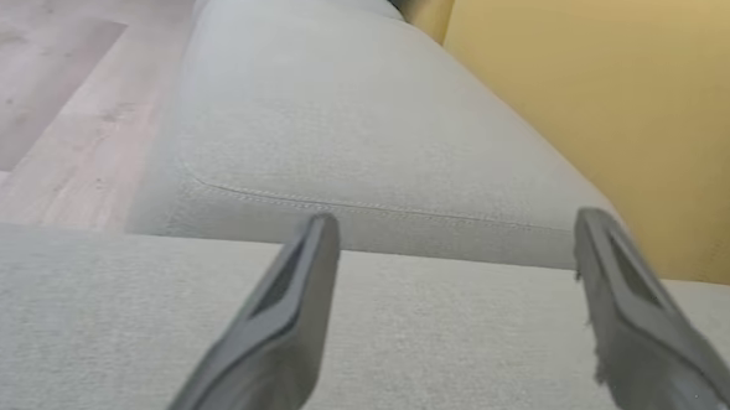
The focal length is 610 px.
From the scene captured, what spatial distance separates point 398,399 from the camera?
308 mm

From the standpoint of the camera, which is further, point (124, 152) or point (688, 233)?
point (124, 152)

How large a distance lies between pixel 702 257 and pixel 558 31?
51.6cm

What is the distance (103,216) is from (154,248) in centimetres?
74.7

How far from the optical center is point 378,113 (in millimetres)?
766

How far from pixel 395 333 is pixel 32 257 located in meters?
0.214

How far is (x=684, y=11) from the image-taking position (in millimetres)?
739

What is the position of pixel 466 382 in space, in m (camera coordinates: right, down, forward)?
(0.055, 0.095, 0.326)

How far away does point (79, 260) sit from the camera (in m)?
0.383

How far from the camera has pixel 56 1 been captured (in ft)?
7.524

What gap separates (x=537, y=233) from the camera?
65.4cm

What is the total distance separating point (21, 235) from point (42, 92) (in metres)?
1.278

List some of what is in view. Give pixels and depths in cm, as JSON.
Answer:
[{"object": "yellow backrest", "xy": [713, 78], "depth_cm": 66.8}]

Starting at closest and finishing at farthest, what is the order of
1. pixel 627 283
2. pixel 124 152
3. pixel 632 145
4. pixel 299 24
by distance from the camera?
1. pixel 627 283
2. pixel 632 145
3. pixel 299 24
4. pixel 124 152

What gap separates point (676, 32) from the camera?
2.426 feet

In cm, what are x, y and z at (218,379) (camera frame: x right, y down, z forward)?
(-1.7, 2.0, 7.4)

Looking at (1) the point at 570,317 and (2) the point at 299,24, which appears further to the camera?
(2) the point at 299,24

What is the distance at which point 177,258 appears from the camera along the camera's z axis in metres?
0.403
